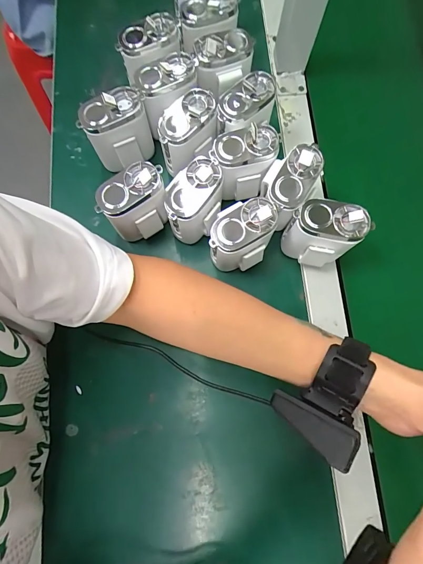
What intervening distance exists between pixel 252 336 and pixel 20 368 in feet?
0.63

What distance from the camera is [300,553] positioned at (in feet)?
1.08

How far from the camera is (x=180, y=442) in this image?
0.34 m

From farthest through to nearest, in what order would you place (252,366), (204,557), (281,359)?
(204,557) > (252,366) > (281,359)

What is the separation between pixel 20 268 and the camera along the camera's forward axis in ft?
0.69

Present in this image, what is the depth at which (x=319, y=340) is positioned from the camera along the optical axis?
0.25 meters

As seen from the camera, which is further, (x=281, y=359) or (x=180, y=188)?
(x=180, y=188)

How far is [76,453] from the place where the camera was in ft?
1.10

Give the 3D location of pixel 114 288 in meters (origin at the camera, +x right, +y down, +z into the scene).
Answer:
(-0.081, 0.005, 0.272)

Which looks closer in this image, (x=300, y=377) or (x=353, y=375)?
(x=353, y=375)

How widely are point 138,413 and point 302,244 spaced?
250 mm

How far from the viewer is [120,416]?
0.35 meters

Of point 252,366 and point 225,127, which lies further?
point 225,127

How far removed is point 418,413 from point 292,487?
7.19 inches

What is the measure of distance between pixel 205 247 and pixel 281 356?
0.18 m

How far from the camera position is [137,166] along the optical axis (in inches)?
12.61

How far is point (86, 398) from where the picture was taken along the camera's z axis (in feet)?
1.14

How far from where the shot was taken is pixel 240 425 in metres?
0.34

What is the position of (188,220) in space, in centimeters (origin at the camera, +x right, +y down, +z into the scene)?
(-2.2, -6.0, 31.7)

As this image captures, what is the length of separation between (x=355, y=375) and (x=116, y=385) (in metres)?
0.24

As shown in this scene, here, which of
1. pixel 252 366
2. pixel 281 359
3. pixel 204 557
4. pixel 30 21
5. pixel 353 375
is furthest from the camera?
pixel 30 21

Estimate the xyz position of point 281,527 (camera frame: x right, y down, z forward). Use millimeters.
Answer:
(72, 255, 337)

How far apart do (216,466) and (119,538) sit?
0.12 m
